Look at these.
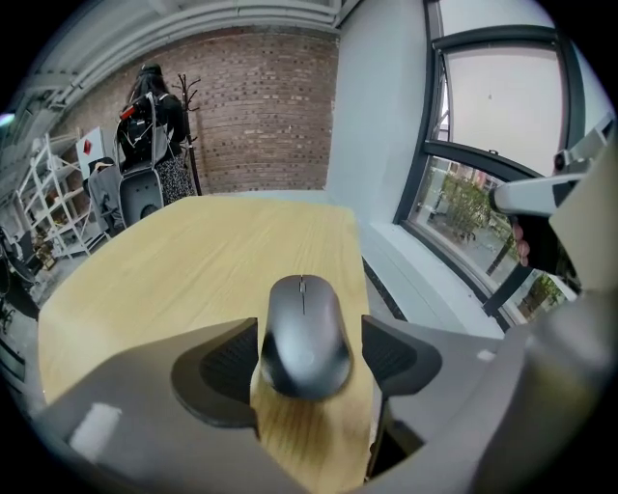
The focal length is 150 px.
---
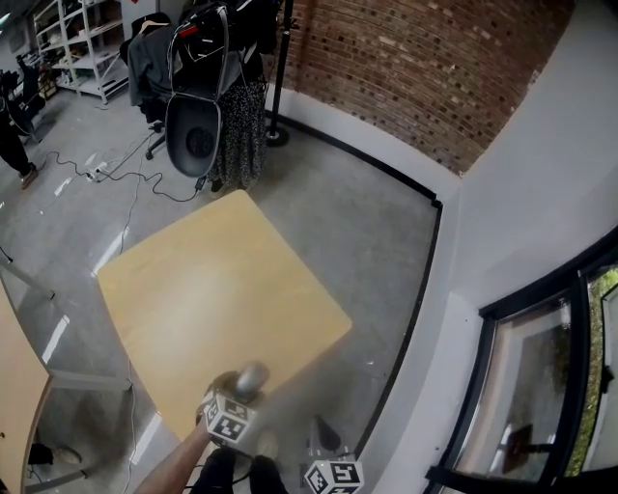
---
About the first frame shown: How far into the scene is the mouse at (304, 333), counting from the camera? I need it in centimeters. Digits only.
8.4
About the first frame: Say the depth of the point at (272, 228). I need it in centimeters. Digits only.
26.3
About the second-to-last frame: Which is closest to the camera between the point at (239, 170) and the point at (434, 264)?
point at (434, 264)
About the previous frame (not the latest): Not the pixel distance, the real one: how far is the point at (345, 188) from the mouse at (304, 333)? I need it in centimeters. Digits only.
156.6
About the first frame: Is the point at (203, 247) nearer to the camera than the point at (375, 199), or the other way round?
point at (203, 247)
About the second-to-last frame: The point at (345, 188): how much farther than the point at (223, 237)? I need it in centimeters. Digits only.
120.9
